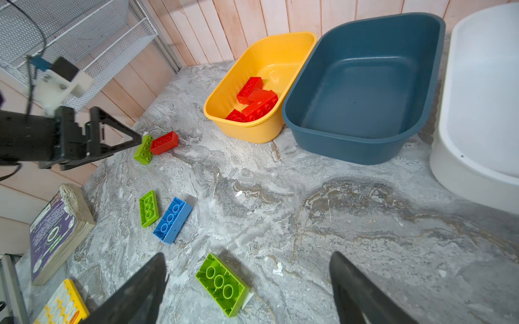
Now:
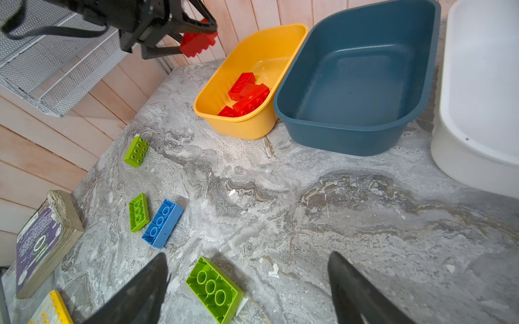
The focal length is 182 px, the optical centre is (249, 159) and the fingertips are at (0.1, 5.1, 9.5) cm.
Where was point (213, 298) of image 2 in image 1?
[221, 291]
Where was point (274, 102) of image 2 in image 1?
[282, 110]
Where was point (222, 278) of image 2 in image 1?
[230, 274]
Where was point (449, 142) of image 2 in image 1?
[446, 157]
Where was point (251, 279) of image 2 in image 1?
[256, 276]
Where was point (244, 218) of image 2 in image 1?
[251, 218]
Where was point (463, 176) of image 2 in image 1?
[458, 189]
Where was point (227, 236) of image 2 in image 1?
[234, 234]
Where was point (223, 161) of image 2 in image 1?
[230, 162]
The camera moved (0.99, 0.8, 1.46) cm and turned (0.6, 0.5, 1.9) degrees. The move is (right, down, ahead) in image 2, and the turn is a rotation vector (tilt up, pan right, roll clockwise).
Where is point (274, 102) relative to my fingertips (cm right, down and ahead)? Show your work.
Match in image 1: (282, 110)
Lens distortion: small
Corrected for the turn = (282, 110) rotated by (-0.6, -0.5, -1.9) degrees = (279, 111)
Parallax in y = 111 - 102 = 9 px, too small to triangulate
Estimated depth: about 25.9 cm
Right of the camera: about 3.6 cm
Down from the camera: about -7.6 cm
Offset = (right, down, depth) - fingertips = (3.6, -7.6, 25.9) - (0.1, 5.1, 9.5) = (3.5, -12.7, 16.4) cm
Is that point where the fingertips would close? no
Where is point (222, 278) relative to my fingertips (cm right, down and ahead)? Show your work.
Match in image 1: (230, 274)
Lens distortion: small
Corrected for the turn = (230, 274) rotated by (-0.6, -0.5, -1.9) degrees = (232, 277)
Parallax in x = 232 - 222 = 10 px
Pixels from centre = 232 - 249 = -17 px
Depth = (focal length * move right - pixels from centre * move ahead) / parallax = (182 * 0.99 - (-17) * 1.46) / 10 = (180.18 - (-24.82)) / 10 = 205 / 10 = 20.5 cm
Right of the camera: about -2.9 cm
Down from the camera: about 12.6 cm
Offset = (right, down, depth) - fingertips = (-2.9, 12.6, 20.5) - (0.1, 5.1, 9.5) = (-3.0, 7.5, 11.0) cm
Is that point where the fingertips would close? no
